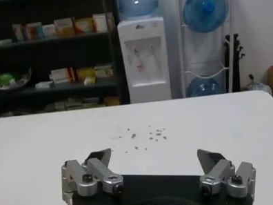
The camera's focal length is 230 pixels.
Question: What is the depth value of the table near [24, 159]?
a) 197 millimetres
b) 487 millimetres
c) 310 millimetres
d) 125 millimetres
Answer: b

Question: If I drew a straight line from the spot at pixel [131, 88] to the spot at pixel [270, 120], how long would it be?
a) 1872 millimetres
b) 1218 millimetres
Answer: b

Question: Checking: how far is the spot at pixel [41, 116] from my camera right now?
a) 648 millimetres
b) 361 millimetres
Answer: a

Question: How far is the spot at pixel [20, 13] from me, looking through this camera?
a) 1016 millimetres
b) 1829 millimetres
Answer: b

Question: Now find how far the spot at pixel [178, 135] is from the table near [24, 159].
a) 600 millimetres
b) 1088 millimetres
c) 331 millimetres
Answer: c

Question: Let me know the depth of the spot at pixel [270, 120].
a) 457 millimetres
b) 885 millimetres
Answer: a

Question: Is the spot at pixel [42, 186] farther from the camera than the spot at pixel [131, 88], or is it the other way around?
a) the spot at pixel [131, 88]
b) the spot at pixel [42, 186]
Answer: a

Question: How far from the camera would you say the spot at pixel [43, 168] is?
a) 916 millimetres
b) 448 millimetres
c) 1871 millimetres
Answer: b

